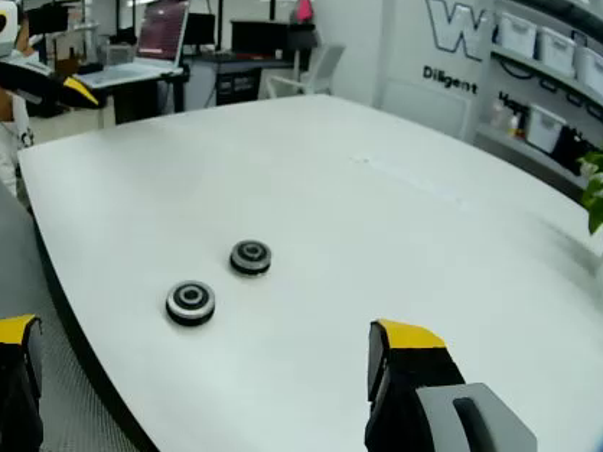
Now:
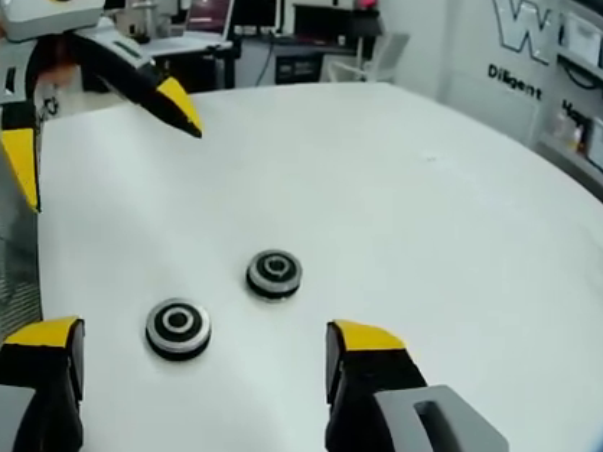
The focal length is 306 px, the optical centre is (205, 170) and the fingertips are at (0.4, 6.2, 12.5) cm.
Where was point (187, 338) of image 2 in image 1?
[199, 307]
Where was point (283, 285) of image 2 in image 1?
[258, 263]
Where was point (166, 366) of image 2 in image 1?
[184, 330]
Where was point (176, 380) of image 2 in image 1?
[194, 342]
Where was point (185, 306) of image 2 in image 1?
[195, 285]
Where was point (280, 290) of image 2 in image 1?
[257, 268]
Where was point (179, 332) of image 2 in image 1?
[193, 303]
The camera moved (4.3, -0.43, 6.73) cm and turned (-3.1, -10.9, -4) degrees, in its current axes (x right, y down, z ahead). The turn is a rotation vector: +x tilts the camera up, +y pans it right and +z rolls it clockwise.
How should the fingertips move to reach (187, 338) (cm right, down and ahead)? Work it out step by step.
Match in image 1: (199, 307)
Lens distortion: significant, but it mostly cancels in the depth
Corrected for the turn = (199, 307) rotated by (3.1, 10.9, 4) degrees = (248, 290)
Disparity in x = 248 − 187 = 61 px
Pixels from centre = 248 − 205 = 43 px
Depth = (focal length × move right − pixels from centre × move ahead) ÷ disparity = (306 × 4.3 − 43 × 6.73) ÷ 61 = (1315.8 − 289.39) ÷ 61 = 1026.41 ÷ 61 = 16.8 cm
Right of the camera ≈ -1.2 cm
Down from the camera ≈ 10.3 cm
Offset = (right, down, depth) − fingertips = (-1.2, 10.3, 16.8) − (0.4, 6.2, 12.5) = (-1.6, 4.1, 4.3) cm
Between the fingers? no
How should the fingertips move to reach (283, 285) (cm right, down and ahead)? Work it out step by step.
Match in image 1: (258, 263)
Lens distortion: too large to triangulate
Depth ≈ 20.5 cm
Right of the camera ≈ 5.6 cm
Down from the camera ≈ 8.3 cm
Offset = (right, down, depth) − fingertips = (5.6, 8.3, 20.5) − (0.4, 6.2, 12.5) = (5.2, 2.1, 8.0) cm
Between the fingers? no
